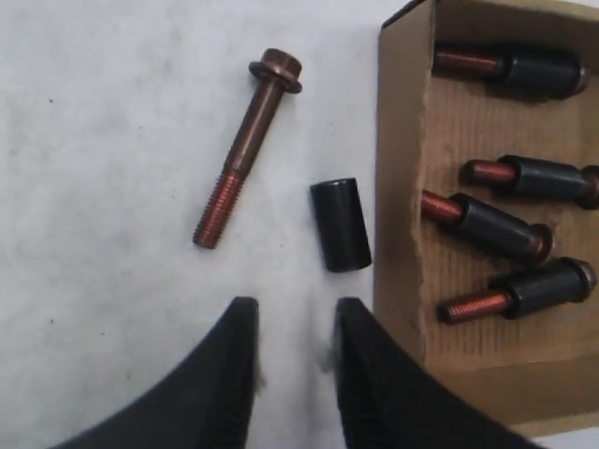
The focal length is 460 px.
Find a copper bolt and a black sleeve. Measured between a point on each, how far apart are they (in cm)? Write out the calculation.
Copper bolt: pixel (249, 150), depth: about 15.7 cm
Black sleeve: pixel (340, 224), depth: about 16.3 cm
Offset in the image plane: about 4.1 cm
Depth offset = 16.3 - 15.7 = 0.6 cm
Total distance = sqrt(offset in the image plane^2 + depth offset^2) = sqrt(4.1^2 + 0.6^2) = 4.1 cm
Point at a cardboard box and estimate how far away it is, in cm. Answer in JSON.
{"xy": [398, 169], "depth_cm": 16.4}
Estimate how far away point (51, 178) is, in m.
0.146
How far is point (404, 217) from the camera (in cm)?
15.9
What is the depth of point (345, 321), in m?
0.103
